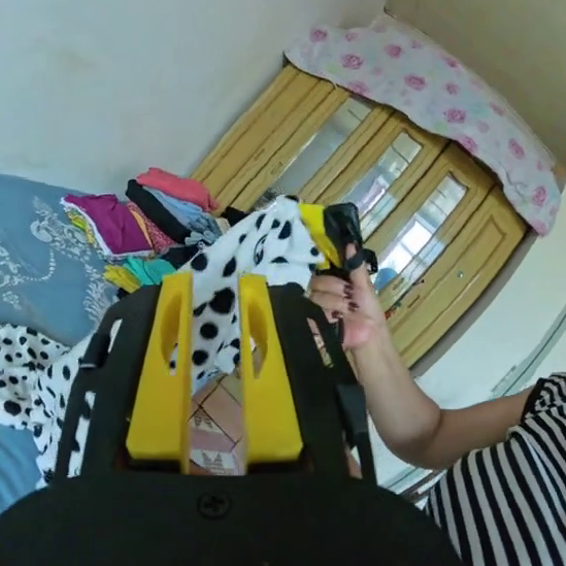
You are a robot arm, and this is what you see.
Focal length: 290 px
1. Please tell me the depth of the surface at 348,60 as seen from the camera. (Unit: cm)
164
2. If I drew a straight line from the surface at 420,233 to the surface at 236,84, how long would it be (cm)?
146
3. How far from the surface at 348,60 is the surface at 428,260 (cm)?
141
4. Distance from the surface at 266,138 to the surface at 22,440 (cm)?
193
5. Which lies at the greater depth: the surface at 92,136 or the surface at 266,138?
surface at 266,138
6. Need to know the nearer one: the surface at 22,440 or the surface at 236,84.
surface at 22,440
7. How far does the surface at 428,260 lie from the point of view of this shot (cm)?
175
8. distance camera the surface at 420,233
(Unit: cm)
176
